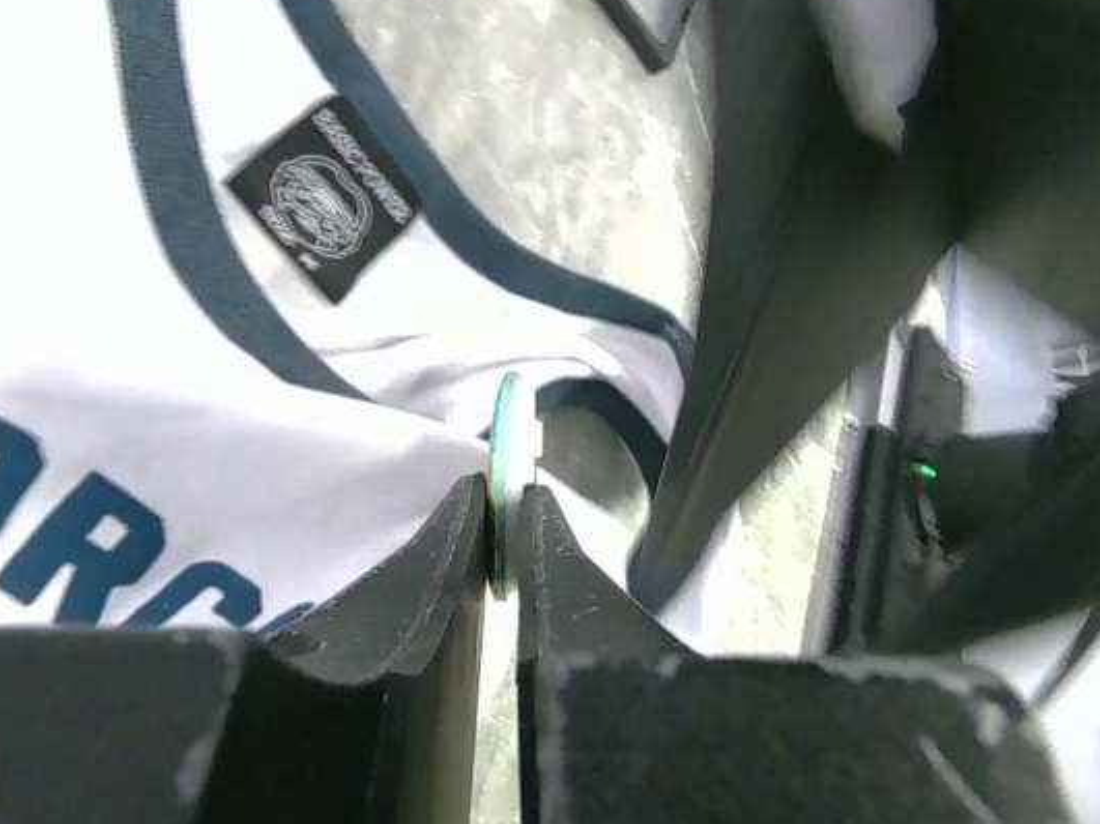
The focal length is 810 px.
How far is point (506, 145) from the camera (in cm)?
26.4
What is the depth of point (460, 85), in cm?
25.4
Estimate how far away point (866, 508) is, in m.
0.39
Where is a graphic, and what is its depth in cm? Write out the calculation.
Position in the image: (320, 212)
Opposite edges: (269, 189), (372, 223)
Size in pixels = sqrt((372 - 269)^2 + (223 - 189)^2) = 108 px
Physical size: about 2.7 cm
Depth = focal length * physical size / size in pixels = 810 * 2.7 / 108 = 20.2 cm
